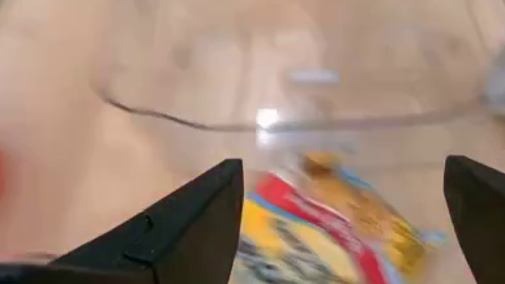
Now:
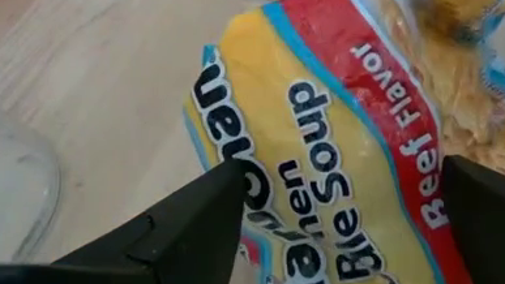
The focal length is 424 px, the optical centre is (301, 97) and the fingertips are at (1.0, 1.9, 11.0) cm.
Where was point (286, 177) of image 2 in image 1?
[282, 258]
